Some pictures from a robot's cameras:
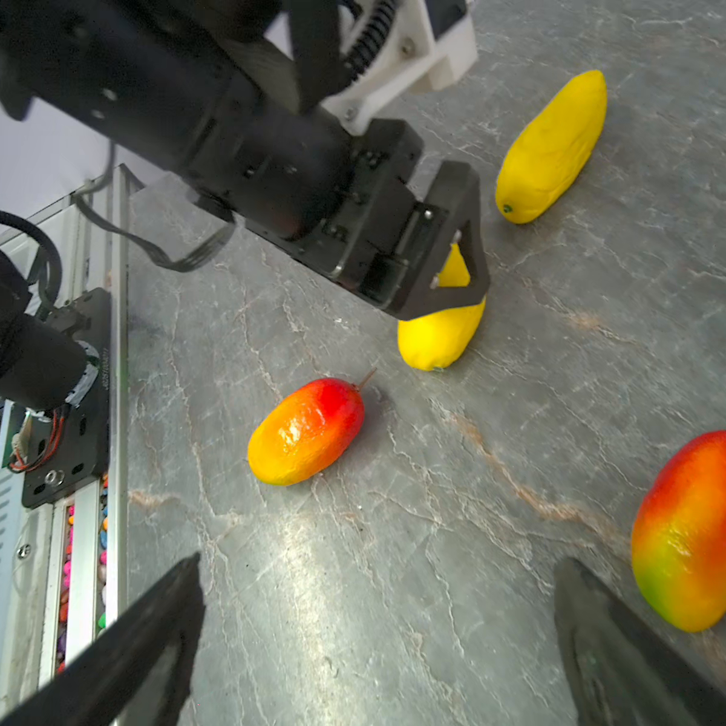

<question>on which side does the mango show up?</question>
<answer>right</answer>
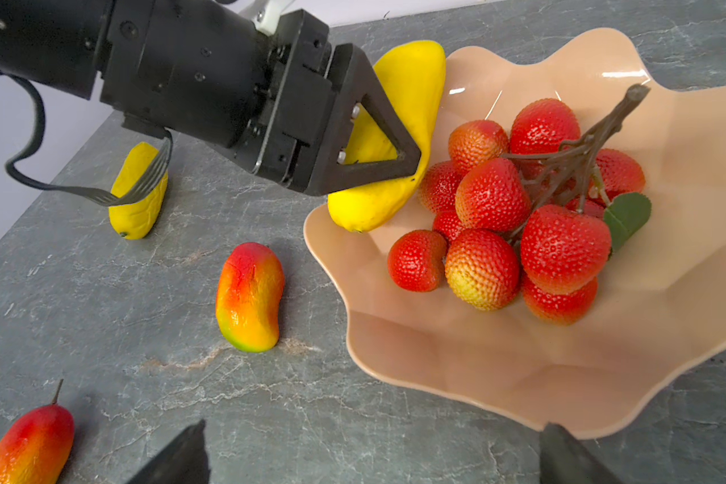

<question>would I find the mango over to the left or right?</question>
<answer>left</answer>
